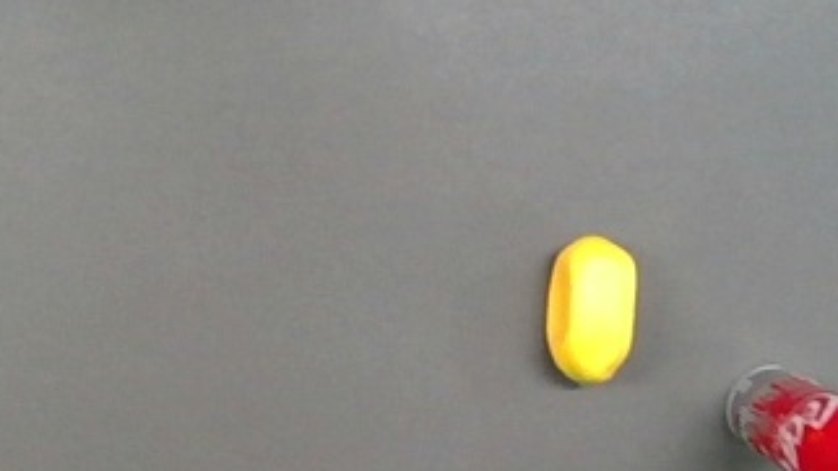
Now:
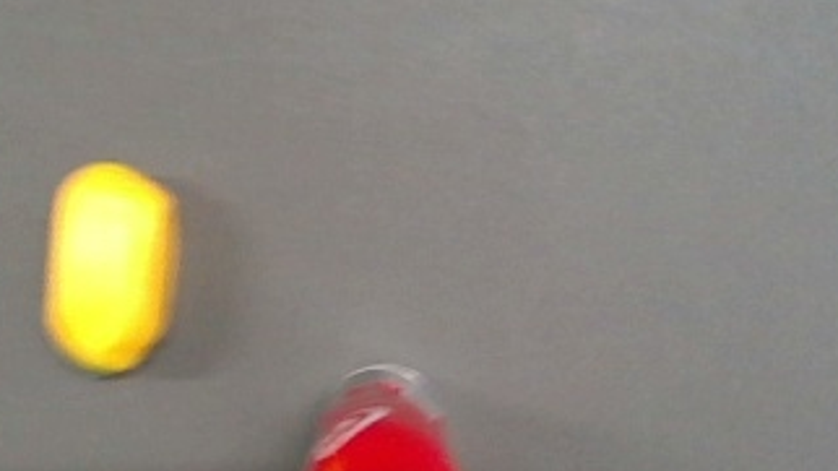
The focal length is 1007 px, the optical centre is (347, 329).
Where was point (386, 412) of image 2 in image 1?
[836, 393]
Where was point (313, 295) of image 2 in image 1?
[725, 318]
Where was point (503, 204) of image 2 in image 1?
out of view
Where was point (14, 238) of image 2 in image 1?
[515, 294]
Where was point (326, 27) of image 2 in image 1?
[727, 132]
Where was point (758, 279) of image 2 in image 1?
out of view
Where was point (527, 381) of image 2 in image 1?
out of view
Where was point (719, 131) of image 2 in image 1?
out of view
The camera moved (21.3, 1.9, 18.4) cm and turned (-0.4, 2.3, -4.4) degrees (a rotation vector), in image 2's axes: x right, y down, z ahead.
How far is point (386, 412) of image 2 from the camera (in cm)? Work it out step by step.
In image 1: (836, 393)
Lens distortion: small
Without the rotation = (836, 393) rotated by (0.4, -2.3, 4.4) degrees = (781, 420)
Shift in x = 781 - 386 = 395 px
Pixels from centre = 781 - 347 = 434 px
Depth = (focal length * move right - pixels from centre * move ahead) / shift = (1007 * 21.3 - 434 * 18.4) / 395 = (21449.1 - 7985.6) / 395 = 13463.5 / 395 = 34.1 cm
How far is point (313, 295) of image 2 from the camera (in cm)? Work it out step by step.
In image 1: (725, 318)
Lens distortion: small
Without the rotation = (725, 318) rotated by (0.4, -2.3, 4.4) degrees = (680, 338)
Shift in x = 680 - 313 = 367 px
Pixels from centre = 680 - 347 = 333 px
Depth = (focal length * move right - pixels from centre * move ahead) / shift = (1007 * 21.3 - 333 * 18.4) / 367 = (21449.1 - 6127.2) / 367 = 15321.9 / 367 = 41.7 cm
